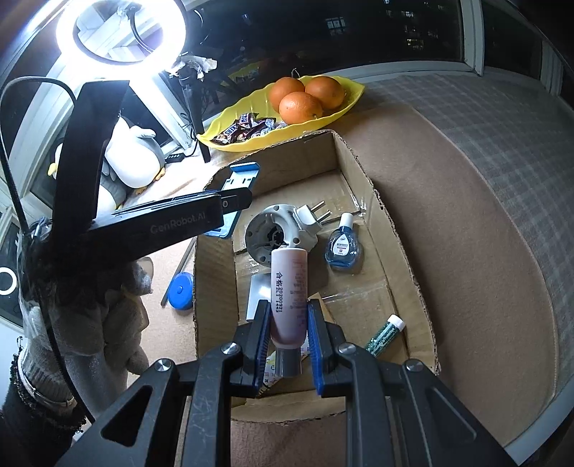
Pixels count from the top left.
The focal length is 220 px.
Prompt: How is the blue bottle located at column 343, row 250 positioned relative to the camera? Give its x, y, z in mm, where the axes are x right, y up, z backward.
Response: 52, -1, -201

